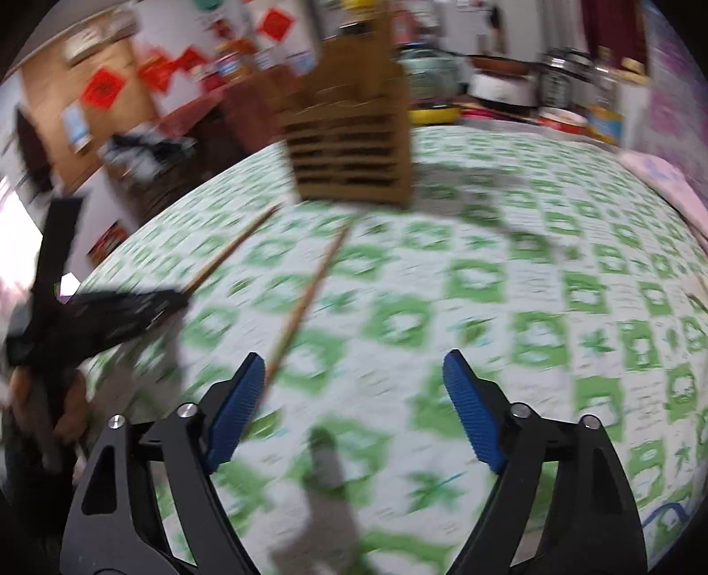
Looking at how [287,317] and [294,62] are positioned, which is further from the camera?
[294,62]

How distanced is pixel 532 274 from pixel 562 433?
0.152m

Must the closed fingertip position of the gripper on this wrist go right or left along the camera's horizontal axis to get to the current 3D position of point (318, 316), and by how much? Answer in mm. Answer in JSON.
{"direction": "left", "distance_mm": 26}

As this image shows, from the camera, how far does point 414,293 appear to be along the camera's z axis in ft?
0.615

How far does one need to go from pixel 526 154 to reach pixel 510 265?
32.4 cm

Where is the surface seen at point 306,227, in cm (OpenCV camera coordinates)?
(-4.9, -5.8, 27.7)

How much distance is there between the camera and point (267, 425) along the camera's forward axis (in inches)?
5.21

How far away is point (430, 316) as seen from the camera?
17.1cm

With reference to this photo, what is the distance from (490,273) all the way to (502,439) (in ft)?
0.495

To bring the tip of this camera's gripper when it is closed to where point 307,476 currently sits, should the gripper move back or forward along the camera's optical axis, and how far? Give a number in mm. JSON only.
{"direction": "back", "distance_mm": 20}

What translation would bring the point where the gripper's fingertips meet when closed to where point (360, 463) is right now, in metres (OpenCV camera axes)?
(0.002, 0.051, -0.018)

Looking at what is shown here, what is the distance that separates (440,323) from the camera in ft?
0.542

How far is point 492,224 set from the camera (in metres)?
0.231

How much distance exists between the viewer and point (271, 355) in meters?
0.168

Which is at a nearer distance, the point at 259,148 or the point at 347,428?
the point at 347,428

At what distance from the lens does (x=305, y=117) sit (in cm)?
24.4

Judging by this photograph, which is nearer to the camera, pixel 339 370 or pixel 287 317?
pixel 339 370

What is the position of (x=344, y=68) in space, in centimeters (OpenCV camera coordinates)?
(-1.2, -24.4, 23.8)

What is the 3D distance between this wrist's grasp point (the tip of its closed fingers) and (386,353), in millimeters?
34

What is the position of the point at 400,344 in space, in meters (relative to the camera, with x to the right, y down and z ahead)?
(0.028, 0.037, 0.160)

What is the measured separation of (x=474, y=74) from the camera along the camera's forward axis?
651 mm

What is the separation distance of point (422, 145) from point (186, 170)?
6.894ft

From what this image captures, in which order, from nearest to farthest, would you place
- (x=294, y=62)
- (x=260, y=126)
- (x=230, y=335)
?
(x=230, y=335)
(x=260, y=126)
(x=294, y=62)

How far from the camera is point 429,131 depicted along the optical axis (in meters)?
0.505

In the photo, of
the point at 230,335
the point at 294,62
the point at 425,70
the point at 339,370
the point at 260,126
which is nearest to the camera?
the point at 339,370

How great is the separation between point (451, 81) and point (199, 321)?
3.250 ft

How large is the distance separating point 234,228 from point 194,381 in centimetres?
20.6
